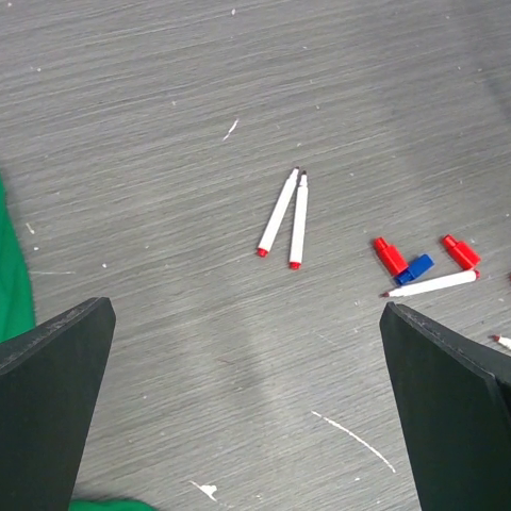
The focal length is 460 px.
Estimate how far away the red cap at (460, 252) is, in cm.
37.2
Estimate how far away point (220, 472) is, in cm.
34.1
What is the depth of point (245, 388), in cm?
35.6
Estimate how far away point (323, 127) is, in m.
0.414
